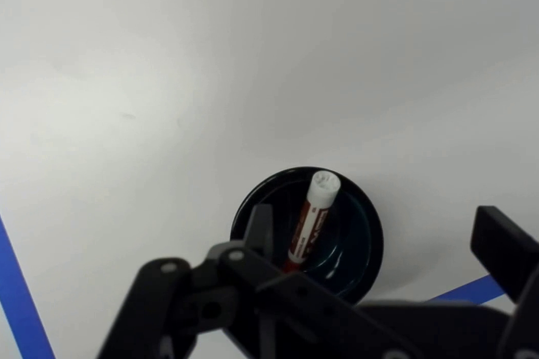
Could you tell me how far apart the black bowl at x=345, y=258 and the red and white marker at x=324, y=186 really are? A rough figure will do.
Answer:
9 centimetres
